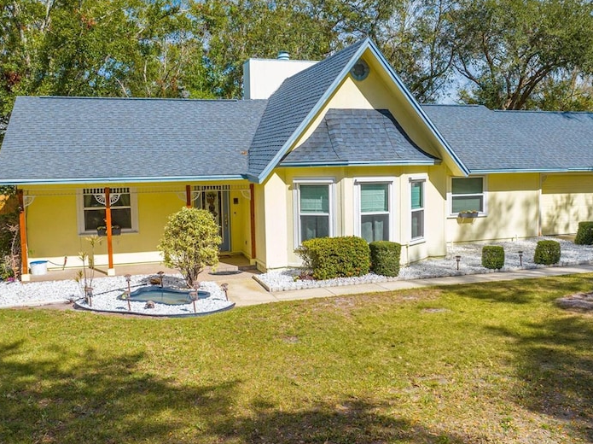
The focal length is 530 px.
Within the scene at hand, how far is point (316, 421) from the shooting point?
245 inches

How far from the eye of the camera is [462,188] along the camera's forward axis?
1855cm

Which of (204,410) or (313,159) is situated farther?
(313,159)

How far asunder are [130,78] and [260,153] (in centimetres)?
2145

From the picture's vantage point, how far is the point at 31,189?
15.3 metres

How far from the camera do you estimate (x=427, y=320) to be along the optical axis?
392 inches

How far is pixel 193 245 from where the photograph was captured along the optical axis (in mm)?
12376

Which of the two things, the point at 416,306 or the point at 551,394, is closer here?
the point at 551,394

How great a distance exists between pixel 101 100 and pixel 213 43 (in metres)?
19.3

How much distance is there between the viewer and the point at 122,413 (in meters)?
6.65

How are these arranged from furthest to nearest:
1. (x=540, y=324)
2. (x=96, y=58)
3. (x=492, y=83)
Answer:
(x=492, y=83)
(x=96, y=58)
(x=540, y=324)

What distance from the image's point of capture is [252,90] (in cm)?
2002

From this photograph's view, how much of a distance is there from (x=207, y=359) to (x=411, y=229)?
851 cm

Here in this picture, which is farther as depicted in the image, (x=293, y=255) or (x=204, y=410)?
(x=293, y=255)

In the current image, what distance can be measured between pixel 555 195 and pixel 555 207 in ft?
1.53

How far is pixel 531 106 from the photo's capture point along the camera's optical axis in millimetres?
35976

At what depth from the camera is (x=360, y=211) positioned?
14.3 m

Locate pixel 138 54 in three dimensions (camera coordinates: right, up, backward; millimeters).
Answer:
(-9409, 10085, -32729)

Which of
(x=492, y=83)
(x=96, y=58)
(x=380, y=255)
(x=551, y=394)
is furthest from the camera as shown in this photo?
(x=492, y=83)

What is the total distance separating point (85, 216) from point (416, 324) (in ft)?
35.0

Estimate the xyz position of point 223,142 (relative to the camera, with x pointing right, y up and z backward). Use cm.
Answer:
(-229, 253, -1702)

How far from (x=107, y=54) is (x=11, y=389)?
2479cm

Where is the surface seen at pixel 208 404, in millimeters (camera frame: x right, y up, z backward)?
(-1085, -2273, -6822)
